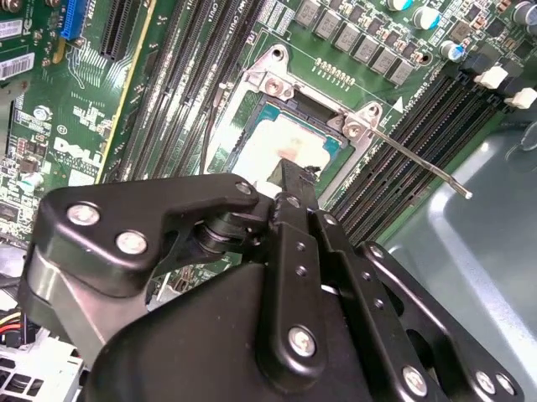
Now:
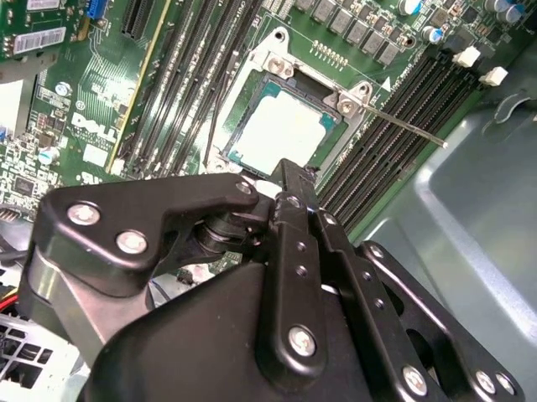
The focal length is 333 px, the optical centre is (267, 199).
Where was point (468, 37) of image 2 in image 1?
[493, 53]
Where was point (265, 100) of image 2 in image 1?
[263, 123]
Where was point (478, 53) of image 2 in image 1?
[505, 73]
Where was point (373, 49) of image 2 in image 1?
[384, 68]
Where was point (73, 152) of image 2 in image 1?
[57, 177]
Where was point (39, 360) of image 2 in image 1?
[29, 391]
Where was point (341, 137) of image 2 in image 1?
[348, 161]
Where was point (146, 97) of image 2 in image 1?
[131, 123]
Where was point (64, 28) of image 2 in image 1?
[32, 54]
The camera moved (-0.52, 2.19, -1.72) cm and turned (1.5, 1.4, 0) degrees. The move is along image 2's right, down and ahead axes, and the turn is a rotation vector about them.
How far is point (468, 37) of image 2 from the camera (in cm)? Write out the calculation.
Match in image 1: (493, 53)
Lens distortion: small
With the camera's turn undone = (493, 53) rotated by (-1.5, -1.4, 0) degrees = (479, 65)
Shift in y = 65 - 37 = 28 px
Pixels from centre = 65 - 199 = -134 px
Depth = (focal length * move down - pixels from centre * move ahead) / shift = (333 * 2.19 - (-134) * (-1.72)) / 28 = (729.27 - 230.48) / 28 = 498.79 / 28 = 17.8 cm
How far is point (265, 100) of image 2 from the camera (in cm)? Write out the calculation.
Match in image 1: (263, 123)
Lens distortion: small
With the camera's turn undone = (263, 123) rotated by (-1.5, -1.4, 0) degrees = (255, 132)
Shift in y = 132 - 100 = 32 px
Pixels from centre = 132 - 199 = -67 px
Depth = (focal length * move down - pixels from centre * move ahead) / shift = (333 * 2.19 - (-67) * (-1.72)) / 32 = (729.27 - 115.24) / 32 = 614.03 / 32 = 19.2 cm
